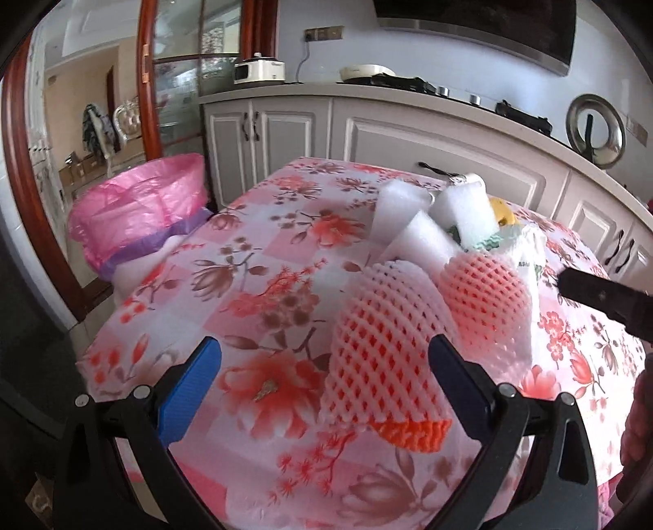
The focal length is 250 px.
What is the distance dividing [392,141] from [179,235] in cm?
61.8

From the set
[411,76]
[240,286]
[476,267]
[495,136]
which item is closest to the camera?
[476,267]

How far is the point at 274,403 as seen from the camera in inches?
6.07

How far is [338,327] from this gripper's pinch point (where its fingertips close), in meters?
0.029

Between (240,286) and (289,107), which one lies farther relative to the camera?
(289,107)

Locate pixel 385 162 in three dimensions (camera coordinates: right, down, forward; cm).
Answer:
(18.1, -32.2, 70.2)

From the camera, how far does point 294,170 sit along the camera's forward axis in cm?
50.1

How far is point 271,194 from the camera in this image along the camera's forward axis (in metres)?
0.403

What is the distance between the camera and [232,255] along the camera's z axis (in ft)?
0.906

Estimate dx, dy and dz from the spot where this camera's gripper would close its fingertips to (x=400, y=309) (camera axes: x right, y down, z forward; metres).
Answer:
(0.044, -0.010, 0.012)

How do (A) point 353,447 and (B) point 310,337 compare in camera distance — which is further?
(B) point 310,337

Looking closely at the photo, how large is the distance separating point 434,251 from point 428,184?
343 millimetres

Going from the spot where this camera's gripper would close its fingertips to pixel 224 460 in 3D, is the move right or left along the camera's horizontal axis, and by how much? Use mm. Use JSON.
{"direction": "left", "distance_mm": 66}

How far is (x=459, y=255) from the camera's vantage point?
0.616ft

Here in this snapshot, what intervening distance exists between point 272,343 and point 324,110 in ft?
2.513

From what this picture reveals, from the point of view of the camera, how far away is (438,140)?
0.575 metres

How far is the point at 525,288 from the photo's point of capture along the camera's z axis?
15.2 cm

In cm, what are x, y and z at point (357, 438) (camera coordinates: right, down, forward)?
(2.1, 11.2, 13.7)

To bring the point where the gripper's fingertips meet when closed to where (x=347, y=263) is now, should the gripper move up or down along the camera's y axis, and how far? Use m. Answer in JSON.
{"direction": "up", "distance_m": 0.039}

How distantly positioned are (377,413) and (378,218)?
0.220 metres

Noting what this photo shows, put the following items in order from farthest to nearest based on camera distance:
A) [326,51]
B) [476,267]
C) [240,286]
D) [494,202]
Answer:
[326,51] → [494,202] → [240,286] → [476,267]

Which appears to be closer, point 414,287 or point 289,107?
point 414,287

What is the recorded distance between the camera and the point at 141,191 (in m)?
0.233

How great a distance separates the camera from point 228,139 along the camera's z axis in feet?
3.313

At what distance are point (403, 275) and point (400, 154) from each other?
0.624m

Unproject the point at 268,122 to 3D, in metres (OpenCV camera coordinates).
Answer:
(-0.221, -0.566, 0.842)

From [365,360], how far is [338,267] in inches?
5.68
